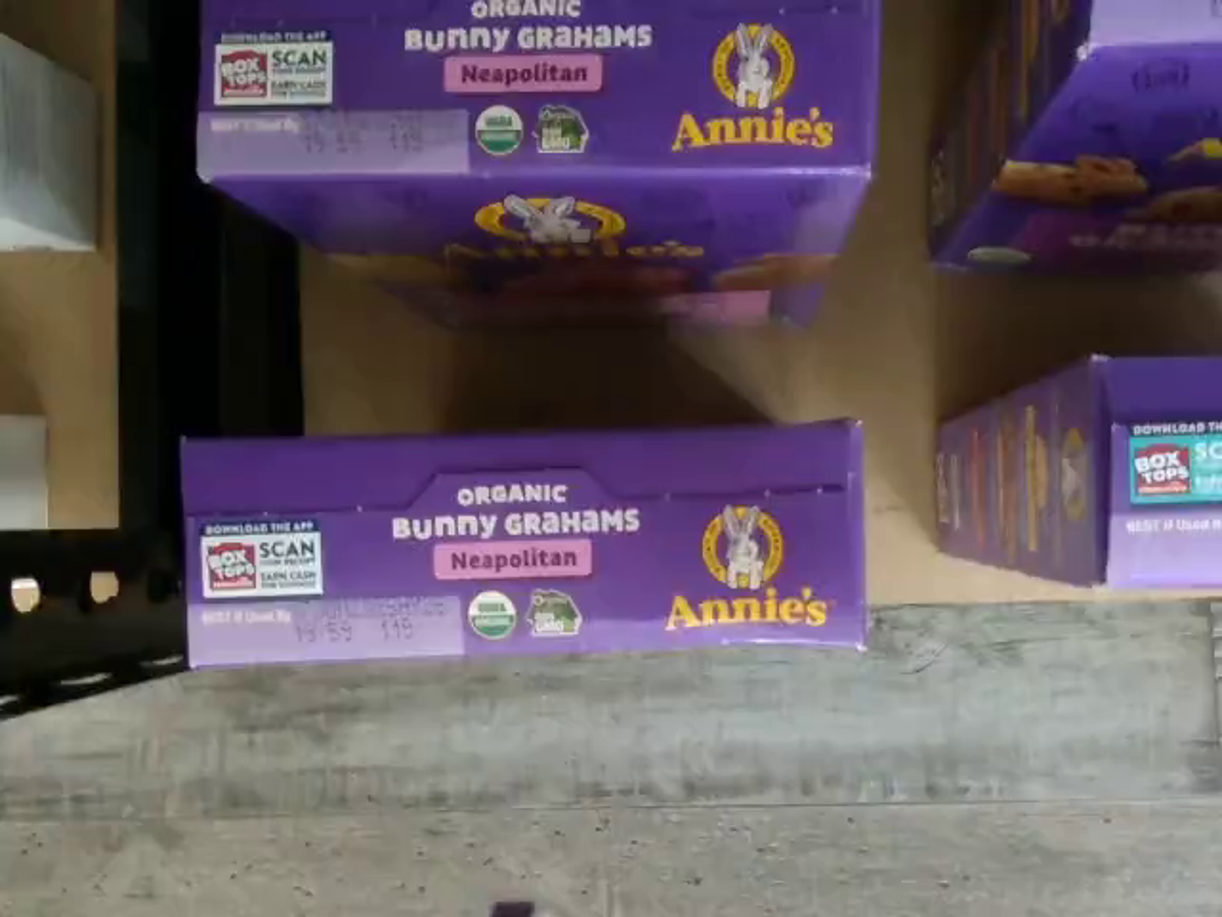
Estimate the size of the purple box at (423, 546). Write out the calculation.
Physical size ≈ 13.4 cm
Opposite edges: (187, 553), (861, 534)
Size in pixels = √((861 - 187)² + (553 - 534)²) = 674 px
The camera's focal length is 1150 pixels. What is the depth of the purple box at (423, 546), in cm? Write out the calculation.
Depth = focal length × physical size / size in pixels = 1150 × 13.4 / 674 = 22.9 cm
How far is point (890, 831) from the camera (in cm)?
48.0
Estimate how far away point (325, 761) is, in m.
0.511
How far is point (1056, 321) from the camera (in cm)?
41.1
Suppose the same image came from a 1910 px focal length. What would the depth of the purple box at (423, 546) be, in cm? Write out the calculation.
Depth = focal length × physical size / size in pixels = 1910 × 13.4 / 674 = 38.0 cm
